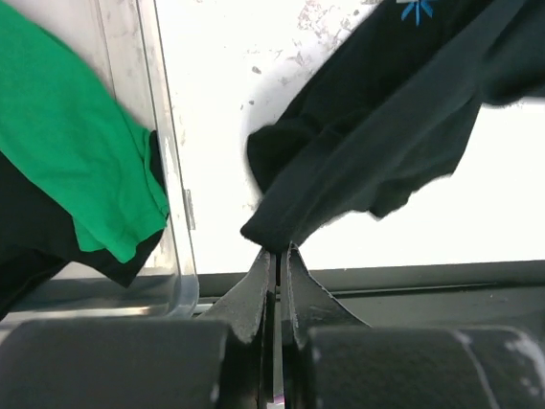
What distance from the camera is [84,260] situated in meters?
0.354

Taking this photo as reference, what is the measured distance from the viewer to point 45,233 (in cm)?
32.3

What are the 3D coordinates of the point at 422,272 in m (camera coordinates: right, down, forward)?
(0.187, 0.085, 0.458)

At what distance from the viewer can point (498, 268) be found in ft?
1.566

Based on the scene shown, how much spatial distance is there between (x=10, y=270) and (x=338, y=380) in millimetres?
390

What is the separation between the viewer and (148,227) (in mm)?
355

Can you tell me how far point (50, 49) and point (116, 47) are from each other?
2.48 inches

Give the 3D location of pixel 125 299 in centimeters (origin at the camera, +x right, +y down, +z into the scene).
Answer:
(-15.5, 10.1, 40.0)

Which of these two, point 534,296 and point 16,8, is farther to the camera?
point 534,296

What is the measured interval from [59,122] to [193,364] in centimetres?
33.9

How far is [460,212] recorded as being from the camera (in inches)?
17.87

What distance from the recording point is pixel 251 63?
1.280 ft

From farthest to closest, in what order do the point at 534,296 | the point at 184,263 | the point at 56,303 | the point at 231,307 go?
the point at 534,296
the point at 56,303
the point at 184,263
the point at 231,307

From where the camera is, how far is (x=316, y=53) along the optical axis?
0.400 meters

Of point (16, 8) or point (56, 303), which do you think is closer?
point (16, 8)

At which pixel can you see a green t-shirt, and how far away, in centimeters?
(58,147), 31.0 centimeters

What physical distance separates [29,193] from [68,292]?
0.422 ft

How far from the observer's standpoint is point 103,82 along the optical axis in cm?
36.9

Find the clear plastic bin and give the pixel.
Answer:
[172, 195]
